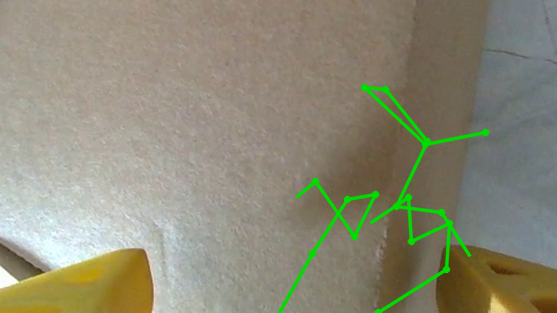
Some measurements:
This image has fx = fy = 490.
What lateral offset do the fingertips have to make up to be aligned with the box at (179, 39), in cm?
2.1 cm to the left
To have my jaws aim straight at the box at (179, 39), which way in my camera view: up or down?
up
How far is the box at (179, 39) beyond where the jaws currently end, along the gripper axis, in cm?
approximately 1.8 cm
